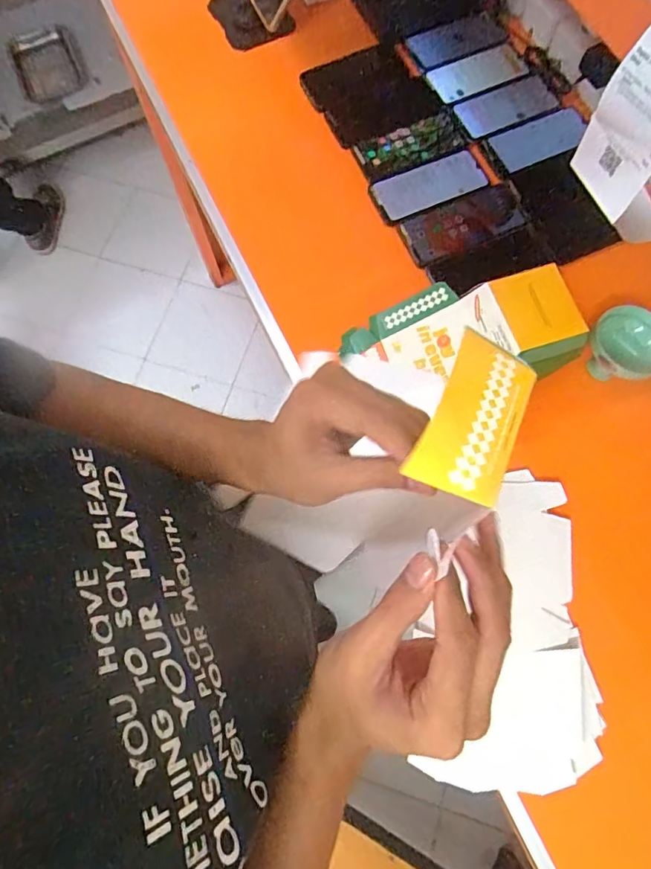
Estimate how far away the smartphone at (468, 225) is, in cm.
72.1
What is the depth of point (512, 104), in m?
0.76
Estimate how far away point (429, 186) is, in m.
0.72
